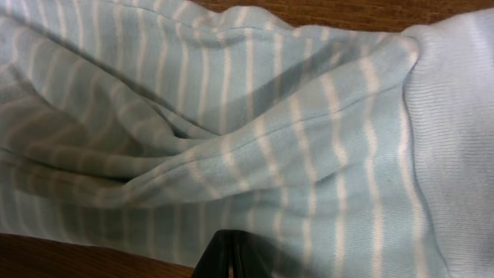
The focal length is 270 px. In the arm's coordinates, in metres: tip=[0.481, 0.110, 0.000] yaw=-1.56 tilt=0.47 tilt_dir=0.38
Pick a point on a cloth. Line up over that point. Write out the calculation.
Cloth: at (183, 121)
Where the gripper would land: (236, 242)
Gap right in the picture ≈ -0.022 m
Gap up in the picture ≈ 0.044 m
Picture right, in the arm's axes = (cos(yaw), sin(yaw)) = (cos(-1.56), sin(-1.56)) = (0.011, -1.000)
Picture up, in the arm's axes = (-sin(yaw), cos(yaw)) = (1.000, 0.011)
Move = gap right × picture right + gap up × picture up = -0.022 × (0.011, -1.000) + 0.044 × (1.000, 0.011) = (0.044, 0.022) m
Goal = tip + move = (0.481, 0.110) + (0.044, 0.022) = (0.525, 0.132) m
Distance to move = √(0.044² + 0.022²) = 0.049 m
Already lined up (within 0.02 m)? 0.049 ≥ 0.02, so no
